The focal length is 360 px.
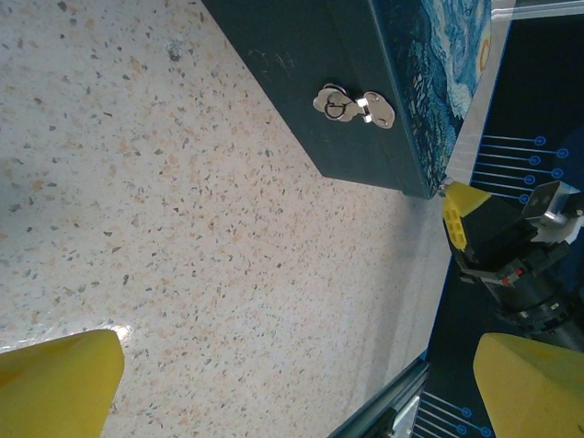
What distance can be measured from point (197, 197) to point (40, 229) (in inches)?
2.54

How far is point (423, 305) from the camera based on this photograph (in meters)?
0.576

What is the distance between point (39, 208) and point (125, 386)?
0.089 m

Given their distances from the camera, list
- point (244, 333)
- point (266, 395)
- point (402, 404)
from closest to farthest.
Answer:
point (244, 333)
point (266, 395)
point (402, 404)

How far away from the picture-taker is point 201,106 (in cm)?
15.7

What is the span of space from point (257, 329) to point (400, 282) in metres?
0.273

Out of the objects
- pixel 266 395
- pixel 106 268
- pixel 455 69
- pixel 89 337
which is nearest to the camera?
pixel 89 337

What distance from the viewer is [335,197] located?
270 mm

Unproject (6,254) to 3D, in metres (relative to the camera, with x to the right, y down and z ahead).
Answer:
(-0.090, 0.011, 0.111)

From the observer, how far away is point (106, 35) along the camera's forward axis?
120 millimetres

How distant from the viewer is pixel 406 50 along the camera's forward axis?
13.5cm

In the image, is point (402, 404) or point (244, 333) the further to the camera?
point (402, 404)

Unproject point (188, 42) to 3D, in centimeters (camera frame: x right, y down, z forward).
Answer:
(-4.2, -7.2, 14.5)

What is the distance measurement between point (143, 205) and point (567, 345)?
0.373 metres

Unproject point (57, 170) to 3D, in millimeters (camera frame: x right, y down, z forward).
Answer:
(-78, -16, 117)

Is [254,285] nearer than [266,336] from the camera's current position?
Yes

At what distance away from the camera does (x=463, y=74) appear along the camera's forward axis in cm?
20.6

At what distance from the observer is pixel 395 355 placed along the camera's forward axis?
1.670 ft

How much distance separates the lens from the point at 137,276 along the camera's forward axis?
15.0 cm

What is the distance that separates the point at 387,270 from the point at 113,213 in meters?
0.324

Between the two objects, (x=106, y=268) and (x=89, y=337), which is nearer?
(x=89, y=337)

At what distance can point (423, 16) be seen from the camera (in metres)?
0.141

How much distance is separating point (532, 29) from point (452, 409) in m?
0.759
